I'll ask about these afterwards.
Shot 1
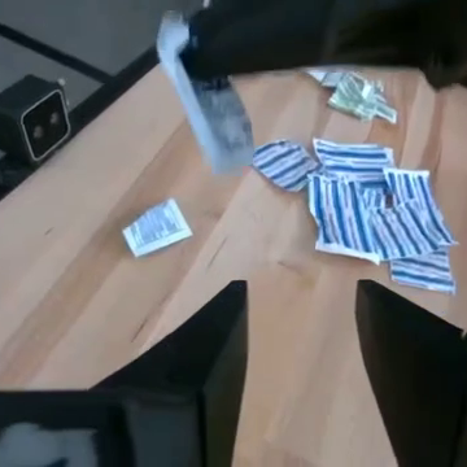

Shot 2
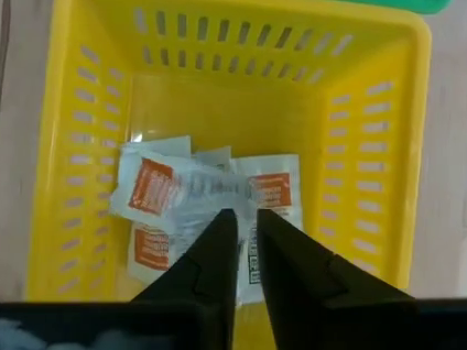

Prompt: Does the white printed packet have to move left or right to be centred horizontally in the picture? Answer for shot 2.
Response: right

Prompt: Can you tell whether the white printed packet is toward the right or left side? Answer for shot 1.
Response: left

